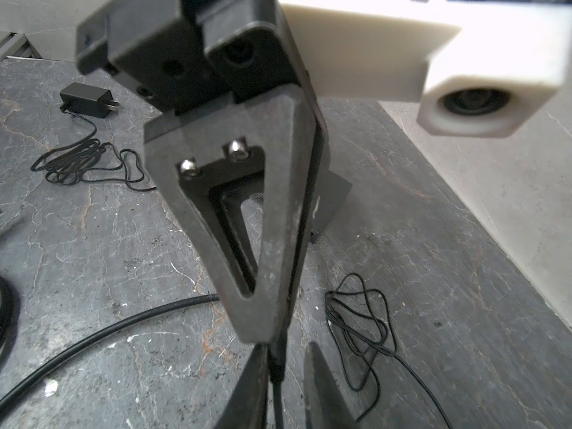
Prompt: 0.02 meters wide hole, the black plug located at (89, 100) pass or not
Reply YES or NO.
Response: NO

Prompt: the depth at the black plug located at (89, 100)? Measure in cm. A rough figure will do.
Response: 33 centimeters

